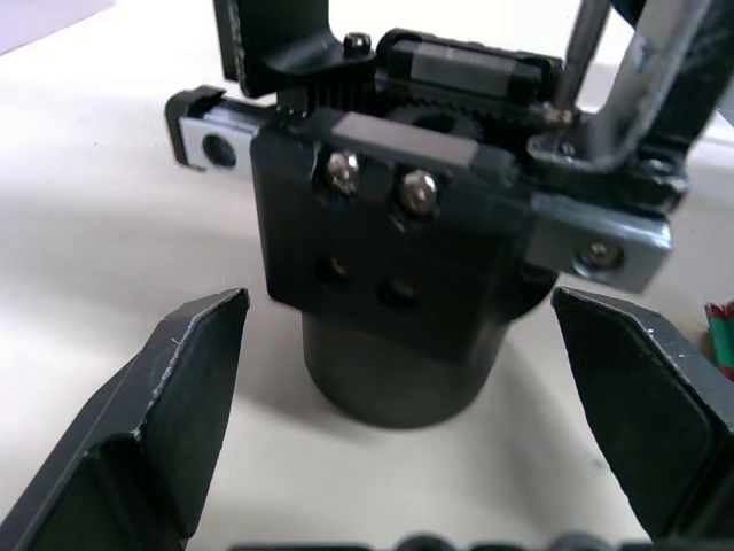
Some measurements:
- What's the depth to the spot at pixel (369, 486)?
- About 91 millimetres.
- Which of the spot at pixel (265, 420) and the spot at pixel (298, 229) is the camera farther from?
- The spot at pixel (265, 420) is deeper.
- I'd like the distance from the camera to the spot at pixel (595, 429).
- About 82 millimetres from the camera.
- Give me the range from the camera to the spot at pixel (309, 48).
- The camera is 78 millimetres from the spot at pixel (309, 48).
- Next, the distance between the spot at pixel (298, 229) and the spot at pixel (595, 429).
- Somewhere around 65 millimetres.
